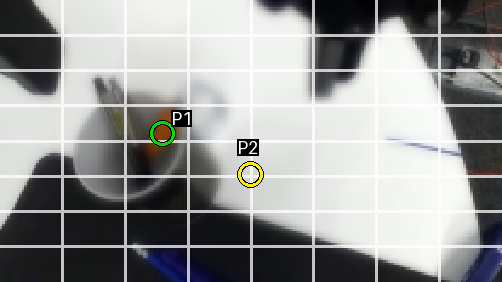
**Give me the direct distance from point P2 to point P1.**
Looks like 10.2 cm.

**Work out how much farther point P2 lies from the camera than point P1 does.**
Around 6.7 cm, I think.

